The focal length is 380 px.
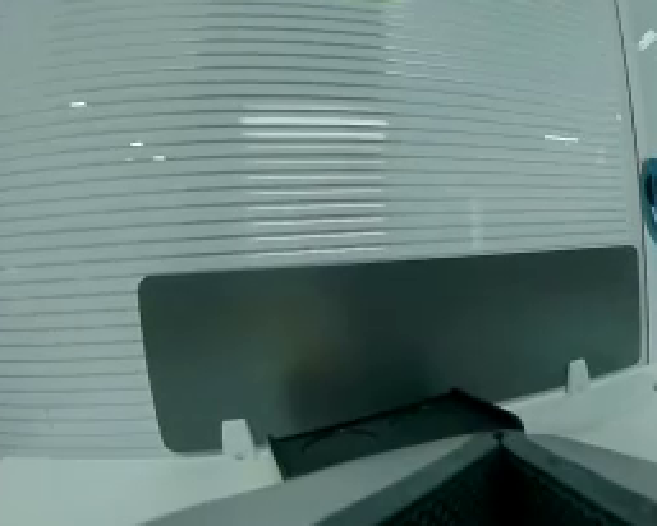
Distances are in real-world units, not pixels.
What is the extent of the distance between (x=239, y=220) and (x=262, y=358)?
18.9 centimetres

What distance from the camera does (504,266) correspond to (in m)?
0.54

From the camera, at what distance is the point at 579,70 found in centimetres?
57.6

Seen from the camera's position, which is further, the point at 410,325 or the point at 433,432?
the point at 410,325

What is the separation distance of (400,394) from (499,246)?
0.28 meters

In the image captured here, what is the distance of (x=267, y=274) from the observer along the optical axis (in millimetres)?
531

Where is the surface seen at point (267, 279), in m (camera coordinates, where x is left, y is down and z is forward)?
(0.080, 0.021, 0.531)

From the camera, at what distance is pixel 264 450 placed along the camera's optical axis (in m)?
0.54

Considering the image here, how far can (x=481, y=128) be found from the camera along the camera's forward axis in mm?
576

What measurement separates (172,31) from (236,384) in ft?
1.68

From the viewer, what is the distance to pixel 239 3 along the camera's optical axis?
56.7 centimetres

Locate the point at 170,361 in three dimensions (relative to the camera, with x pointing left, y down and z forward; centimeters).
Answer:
(21.2, 12.6, 53.2)

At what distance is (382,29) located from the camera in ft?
1.88

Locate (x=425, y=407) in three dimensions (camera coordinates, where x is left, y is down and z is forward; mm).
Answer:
(-111, 181, 458)

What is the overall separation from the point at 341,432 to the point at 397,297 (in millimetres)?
197

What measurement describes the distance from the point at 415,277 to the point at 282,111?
12.21 inches

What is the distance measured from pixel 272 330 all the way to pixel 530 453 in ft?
1.52

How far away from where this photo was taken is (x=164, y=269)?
1.860 feet

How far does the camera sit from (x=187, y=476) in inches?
19.67

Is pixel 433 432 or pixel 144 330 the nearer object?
pixel 433 432
